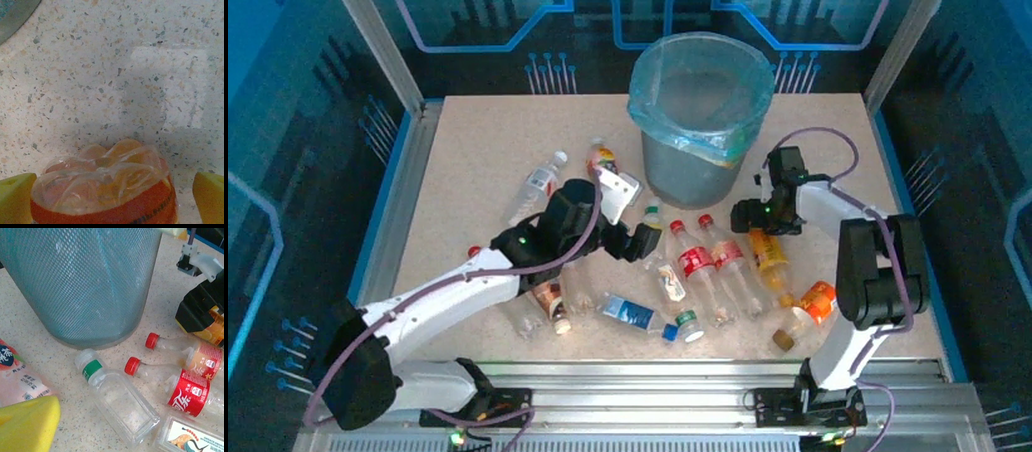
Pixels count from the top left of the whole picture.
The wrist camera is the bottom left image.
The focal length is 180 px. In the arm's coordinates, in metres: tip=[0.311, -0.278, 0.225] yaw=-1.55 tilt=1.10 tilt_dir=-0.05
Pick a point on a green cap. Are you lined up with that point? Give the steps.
Green cap: pixel (92, 368)
Going straight down, the gripper lands at: (126, 443)
Error right in the image ≈ -0.058 m
Error up in the image ≈ 0.100 m
Image right, in the arm's axes = (cos(yaw), sin(yaw)) = (cos(-1.55), sin(-1.55)) = (0.021, -1.000)
Image up, in the arm's axes = (-sin(yaw), cos(yaw)) = (1.000, 0.021)
Move = error right × image right + error up × image up = -0.058 × (0.021, -1.000) + 0.100 × (1.000, 0.021) = (0.099, 0.060) m
Goal = tip + move = (0.311, -0.278) + (0.099, 0.060) = (0.410, -0.218) m
Length of the move = √(0.099² + 0.060²) = 0.116 m
Lined up (within 0.02 m)? 0.116 ≥ 0.02, so no
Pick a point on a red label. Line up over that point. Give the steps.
Red label: pixel (187, 393)
Going straight down, the gripper lands at: (126, 443)
Error right in the image ≈ 0.083 m
Error up in the image ≈ 0.062 m
Image right, in the arm's axes = (cos(yaw), sin(yaw)) = (cos(-1.55), sin(-1.55)) = (0.021, -1.000)
Image up, in the arm's axes = (-sin(yaw), cos(yaw)) = (1.000, 0.021)
Move = error right × image right + error up × image up = 0.083 × (0.021, -1.000) + 0.062 × (1.000, 0.021) = (0.064, -0.082) m
Goal = tip + move = (0.311, -0.278) + (0.064, -0.082) = (0.375, -0.360) m
Length of the move = √(0.064² + (-0.082)²) = 0.104 m
Lined up already (within 0.02 m)? 0.104 ≥ 0.02, so no
